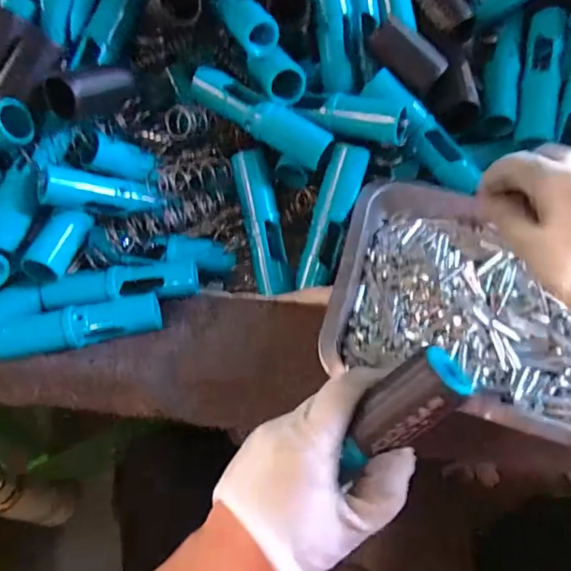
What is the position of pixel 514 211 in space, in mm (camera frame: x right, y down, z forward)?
(144, -46, 319)

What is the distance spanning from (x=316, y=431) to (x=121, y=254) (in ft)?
0.757

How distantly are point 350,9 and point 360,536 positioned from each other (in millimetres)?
384

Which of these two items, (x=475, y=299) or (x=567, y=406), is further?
(x=475, y=299)

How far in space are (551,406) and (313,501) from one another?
186 millimetres

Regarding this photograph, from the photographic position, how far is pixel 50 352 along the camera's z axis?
38.6 centimetres

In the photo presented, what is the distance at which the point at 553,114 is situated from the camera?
0.420 meters

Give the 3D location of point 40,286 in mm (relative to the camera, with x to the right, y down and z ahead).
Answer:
(-186, 1, 387)

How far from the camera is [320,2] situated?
0.403m

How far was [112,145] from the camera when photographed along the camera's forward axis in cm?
39.8

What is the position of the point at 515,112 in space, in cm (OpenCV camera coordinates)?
(19.2, -14.4, 42.7)

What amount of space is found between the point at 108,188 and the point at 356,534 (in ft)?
1.003

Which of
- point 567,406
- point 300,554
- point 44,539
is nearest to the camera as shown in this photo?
point 300,554

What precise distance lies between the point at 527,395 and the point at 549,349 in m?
0.040

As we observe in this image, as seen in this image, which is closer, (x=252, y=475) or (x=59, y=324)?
(x=252, y=475)

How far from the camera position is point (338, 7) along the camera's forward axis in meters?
0.405

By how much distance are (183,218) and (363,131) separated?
0.160m

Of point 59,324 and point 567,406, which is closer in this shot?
point 567,406

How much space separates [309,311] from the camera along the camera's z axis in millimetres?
401

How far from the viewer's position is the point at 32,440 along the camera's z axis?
77.9 cm

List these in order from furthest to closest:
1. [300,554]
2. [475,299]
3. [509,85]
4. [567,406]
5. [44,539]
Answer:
[44,539], [509,85], [475,299], [567,406], [300,554]

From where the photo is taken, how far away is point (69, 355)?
390 millimetres

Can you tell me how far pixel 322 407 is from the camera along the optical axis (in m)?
0.264
